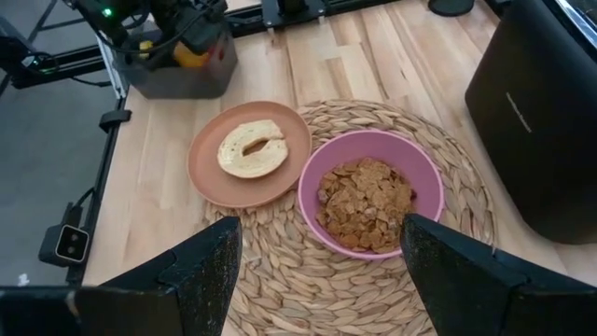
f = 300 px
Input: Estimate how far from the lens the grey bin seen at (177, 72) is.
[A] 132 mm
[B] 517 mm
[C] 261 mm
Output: B
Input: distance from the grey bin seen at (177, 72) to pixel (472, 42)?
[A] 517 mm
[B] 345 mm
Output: A
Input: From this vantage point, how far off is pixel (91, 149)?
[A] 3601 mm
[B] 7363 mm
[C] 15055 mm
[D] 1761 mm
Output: D
